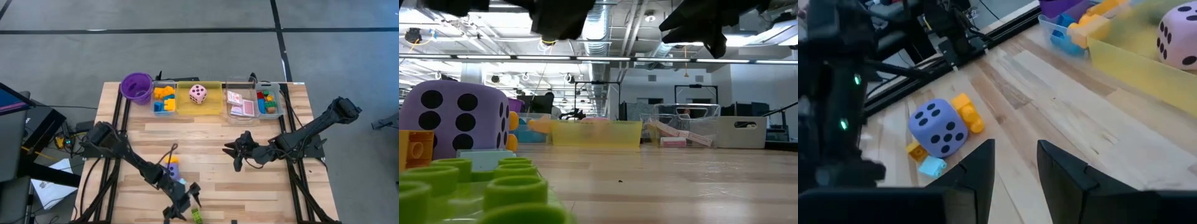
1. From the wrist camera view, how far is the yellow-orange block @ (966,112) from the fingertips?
26.3 centimetres.
